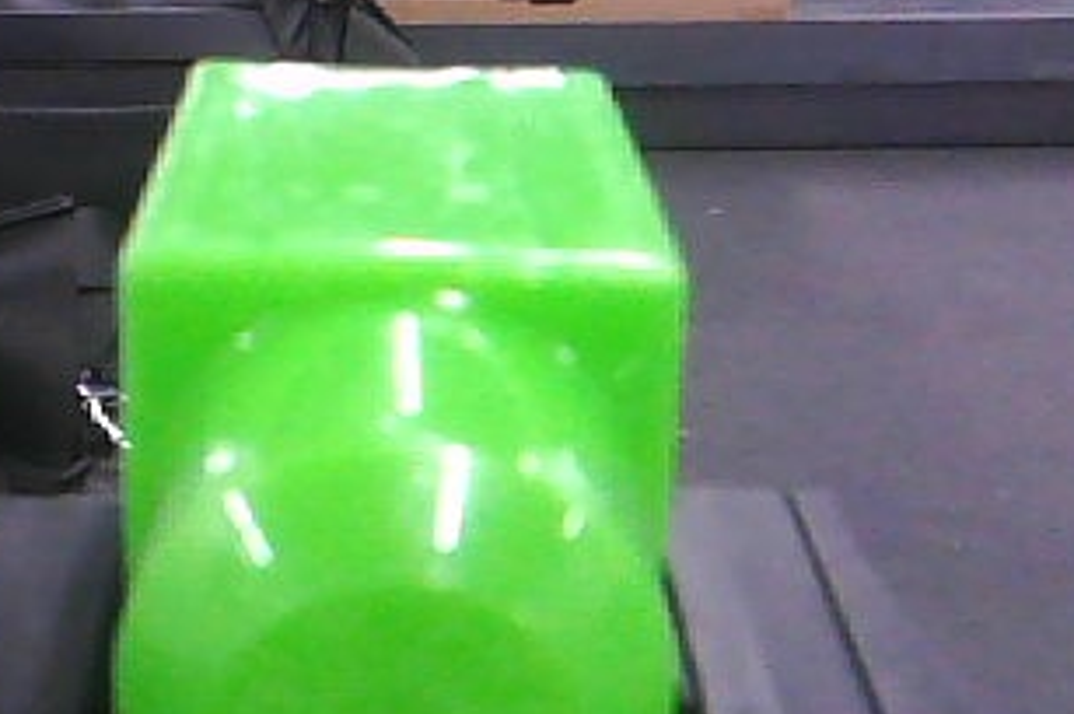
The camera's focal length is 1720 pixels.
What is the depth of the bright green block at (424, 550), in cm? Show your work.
True size ≈ 2.6 cm
Edge pixels: (128, 548), (663, 553)
Size in pixels = √((663 - 128)² + (553 - 548)²) = 535 px
Distance = focal length · true size / size in pixels = 1720 · 2.6 / 535 = 8.4 cm
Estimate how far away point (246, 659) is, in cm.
7.8
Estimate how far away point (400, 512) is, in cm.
7.8
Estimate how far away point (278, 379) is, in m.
0.084
